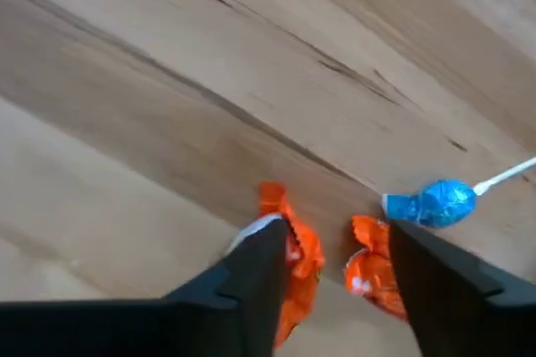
> The orange candy at (297,258) relative to the end effector axis, up/down, as seen from the wrist camera?
Nudge it 1.3 cm down.
> How far ahead, along the approach direction, is the blue lollipop at (434,203) from the gripper fingers?
2.8 cm.
> How far should you strafe to line up with the orange candy at (297,258)?
1.6 cm to the left, approximately.
> how much do we shift the wrist sideways to center the fingers on the blue lollipop at (434,203)
Estimate: 4.0 cm to the right.
